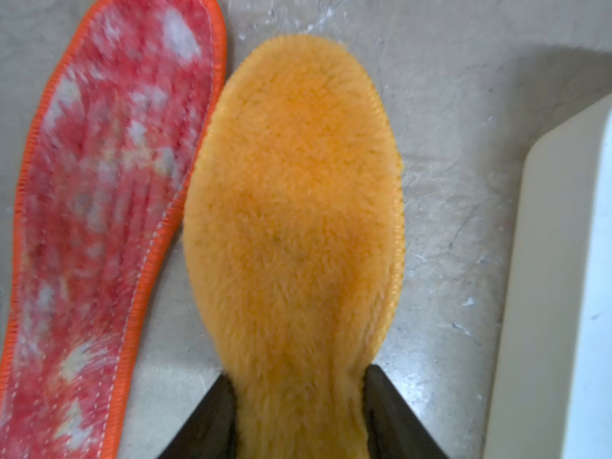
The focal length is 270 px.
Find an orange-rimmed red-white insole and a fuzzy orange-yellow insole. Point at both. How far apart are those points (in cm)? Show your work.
Orange-rimmed red-white insole: pixel (133, 87), depth ≈ 11.6 cm
Fuzzy orange-yellow insole: pixel (293, 243), depth ≈ 8.7 cm
Gap across the image ≈ 9.5 cm
Depth gap = 11.6 − 8.7 = 2.9 cm
Total distance = √(gap across the image² + depth gap²) = √(9.5² + 2.9²) = 9.9 cm
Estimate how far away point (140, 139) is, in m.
0.116
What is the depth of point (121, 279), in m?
0.117
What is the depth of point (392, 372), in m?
0.126
